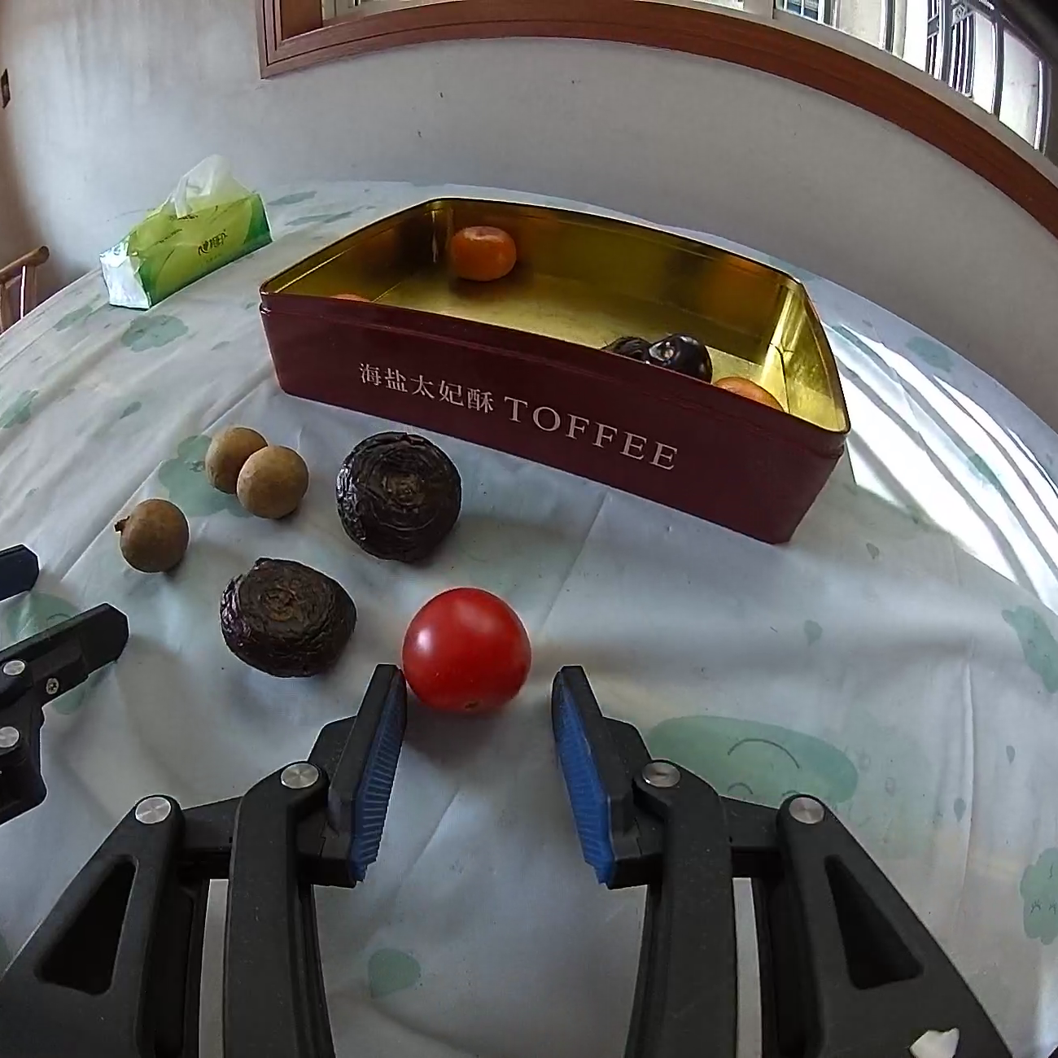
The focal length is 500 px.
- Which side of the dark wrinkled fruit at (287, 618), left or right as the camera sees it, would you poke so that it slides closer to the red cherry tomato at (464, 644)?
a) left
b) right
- a) left
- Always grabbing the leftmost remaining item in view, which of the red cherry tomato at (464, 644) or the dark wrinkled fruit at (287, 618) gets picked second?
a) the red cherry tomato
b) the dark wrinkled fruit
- a) the red cherry tomato
